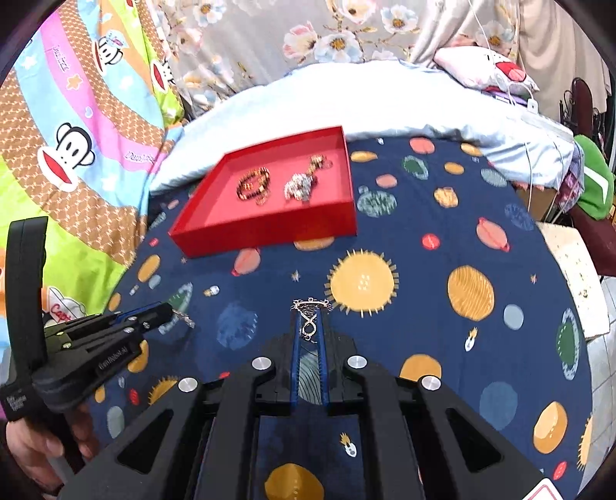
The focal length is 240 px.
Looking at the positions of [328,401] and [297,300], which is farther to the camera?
[297,300]

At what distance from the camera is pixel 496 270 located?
0.19m

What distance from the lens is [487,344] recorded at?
0.497ft

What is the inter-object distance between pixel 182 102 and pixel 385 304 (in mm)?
1252

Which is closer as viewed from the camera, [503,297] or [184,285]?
[503,297]

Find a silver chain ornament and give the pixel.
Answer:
(310,308)

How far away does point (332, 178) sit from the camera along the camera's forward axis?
1.157 feet

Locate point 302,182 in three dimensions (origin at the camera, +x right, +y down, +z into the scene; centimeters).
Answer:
(-1.0, -11.2, 33.7)

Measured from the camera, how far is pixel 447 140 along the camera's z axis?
36.9 centimetres

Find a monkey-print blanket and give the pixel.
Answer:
(77, 135)

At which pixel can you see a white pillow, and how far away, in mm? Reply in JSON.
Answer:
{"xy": [366, 100], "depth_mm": 524}

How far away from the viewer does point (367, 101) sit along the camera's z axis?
514mm

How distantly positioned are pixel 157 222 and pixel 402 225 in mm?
474

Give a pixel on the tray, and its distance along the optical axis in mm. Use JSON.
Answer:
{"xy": [270, 231], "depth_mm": 268}

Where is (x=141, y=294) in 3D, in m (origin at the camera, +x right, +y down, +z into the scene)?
(-0.261, 0.055, 0.300)

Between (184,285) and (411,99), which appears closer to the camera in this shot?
(184,285)

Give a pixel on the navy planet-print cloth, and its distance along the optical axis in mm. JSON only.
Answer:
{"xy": [424, 269], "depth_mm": 216}

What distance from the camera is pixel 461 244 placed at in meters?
0.22

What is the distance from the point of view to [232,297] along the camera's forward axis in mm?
255

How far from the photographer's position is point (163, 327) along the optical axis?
0.25 metres

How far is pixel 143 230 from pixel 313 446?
21.81 inches

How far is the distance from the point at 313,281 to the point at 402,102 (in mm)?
533
